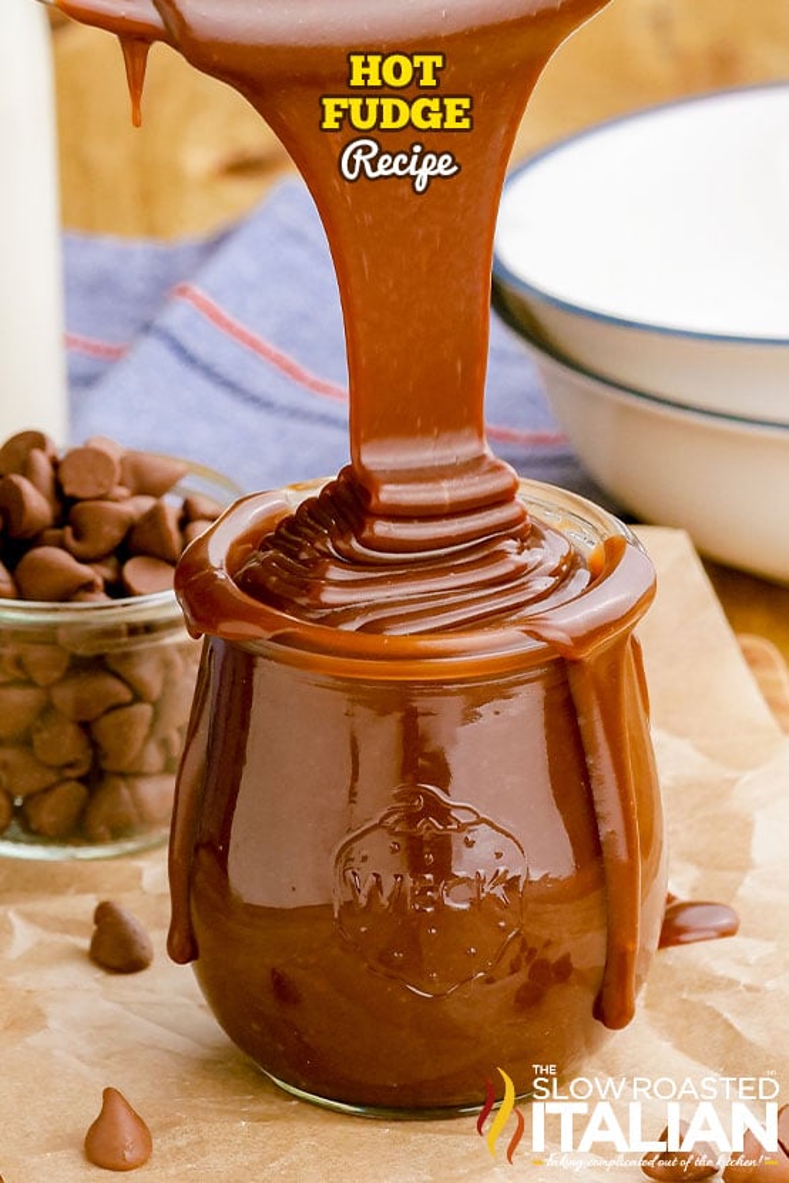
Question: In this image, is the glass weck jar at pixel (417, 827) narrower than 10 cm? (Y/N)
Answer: Y.

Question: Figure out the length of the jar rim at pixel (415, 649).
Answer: Looks like 6.3 cm.

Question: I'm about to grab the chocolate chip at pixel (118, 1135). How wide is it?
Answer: The chocolate chip at pixel (118, 1135): about 1.1 cm.

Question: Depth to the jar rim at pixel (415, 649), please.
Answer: Approximately 36.0 cm.

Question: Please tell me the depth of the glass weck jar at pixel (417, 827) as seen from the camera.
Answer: It's roughly 36.5 cm from the lens.

